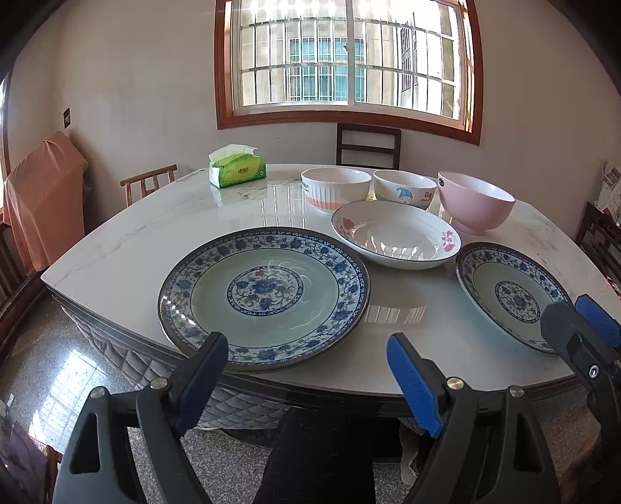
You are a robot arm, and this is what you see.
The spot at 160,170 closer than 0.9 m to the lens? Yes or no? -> No.
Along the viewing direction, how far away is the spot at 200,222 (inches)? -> 14.8 in.
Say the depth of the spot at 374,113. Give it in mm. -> 1021 mm.
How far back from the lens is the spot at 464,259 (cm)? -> 23.3 cm.
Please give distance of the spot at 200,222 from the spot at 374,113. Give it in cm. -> 111.8 cm.
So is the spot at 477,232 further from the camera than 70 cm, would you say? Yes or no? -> No.
